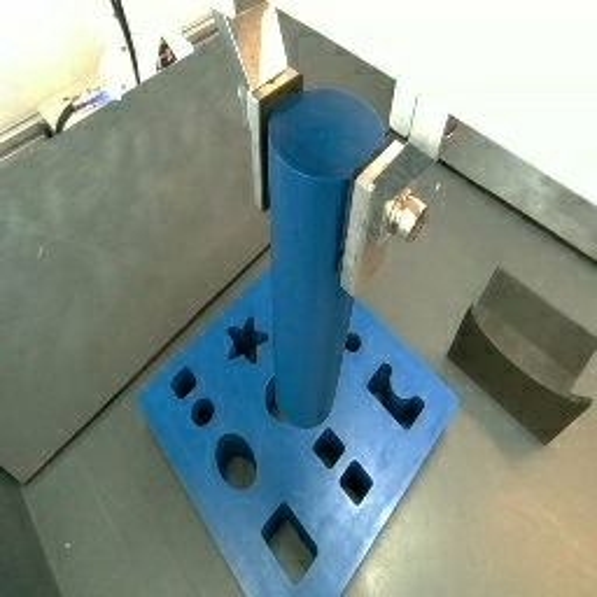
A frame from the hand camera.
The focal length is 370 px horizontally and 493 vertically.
- So which is further, the spot at (185, 404) or the spot at (222, 194)? Format: JSON
- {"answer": "spot at (222, 194)"}
- From where this photo was taken, how far away is the spot at (278, 285)? Use millimeters. No need to be exact. Format: JSON
- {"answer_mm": 153}
- Which has the larger distance to the camera, the spot at (234, 535) or the spot at (75, 378)? Format: JSON
- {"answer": "spot at (75, 378)"}
- I'd like the distance from the camera to the spot at (364, 378). Use millimeters. No need to be exact. Format: JSON
- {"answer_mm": 366}
